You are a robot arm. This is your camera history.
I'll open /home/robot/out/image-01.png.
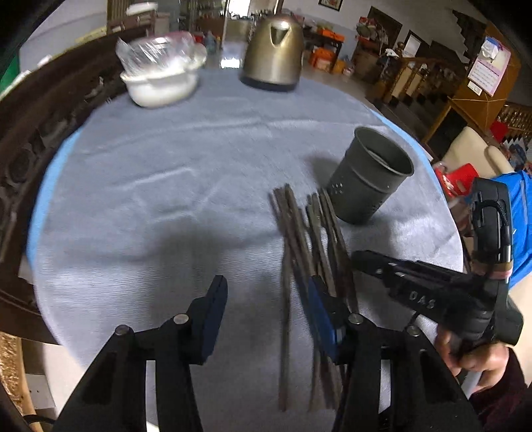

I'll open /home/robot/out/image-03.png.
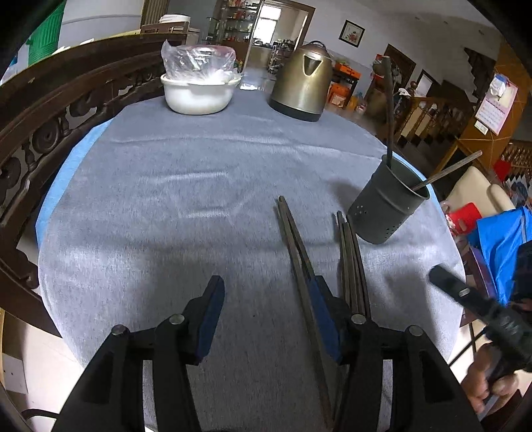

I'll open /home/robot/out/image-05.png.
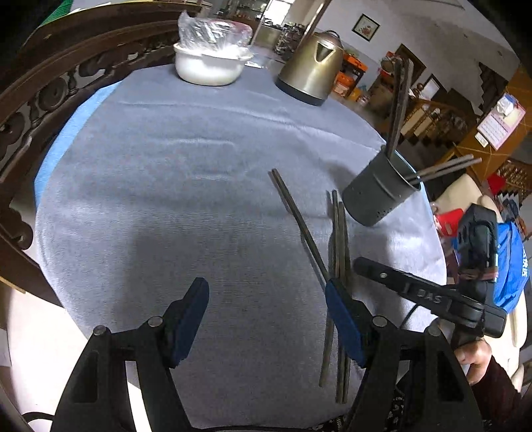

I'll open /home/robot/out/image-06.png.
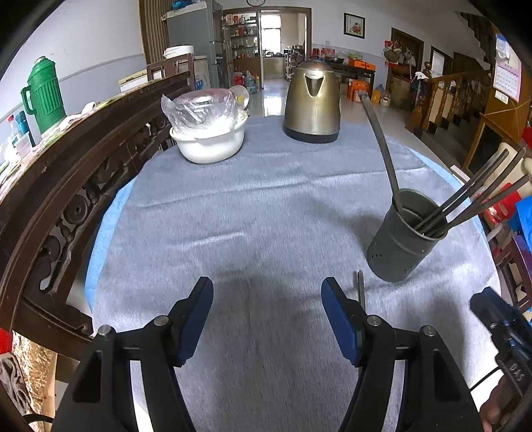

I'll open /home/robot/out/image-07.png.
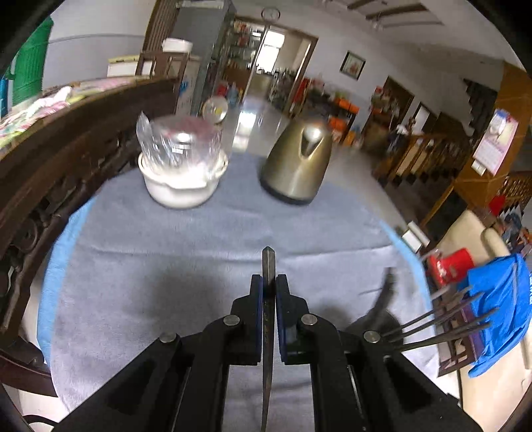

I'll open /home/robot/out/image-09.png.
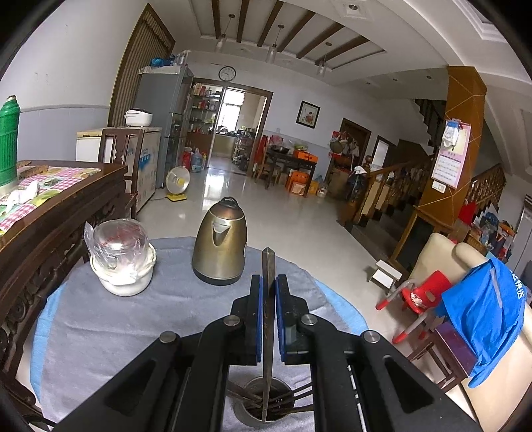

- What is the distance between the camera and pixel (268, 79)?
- 370.4 cm.
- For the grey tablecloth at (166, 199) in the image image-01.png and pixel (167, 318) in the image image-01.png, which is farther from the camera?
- The grey tablecloth at (166, 199) in the image image-01.png.
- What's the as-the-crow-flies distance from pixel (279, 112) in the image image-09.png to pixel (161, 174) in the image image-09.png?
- 307.9 cm.
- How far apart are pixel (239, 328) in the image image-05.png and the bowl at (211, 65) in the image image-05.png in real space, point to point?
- 45.2 cm.
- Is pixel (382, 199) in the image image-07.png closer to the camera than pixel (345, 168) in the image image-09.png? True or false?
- True.
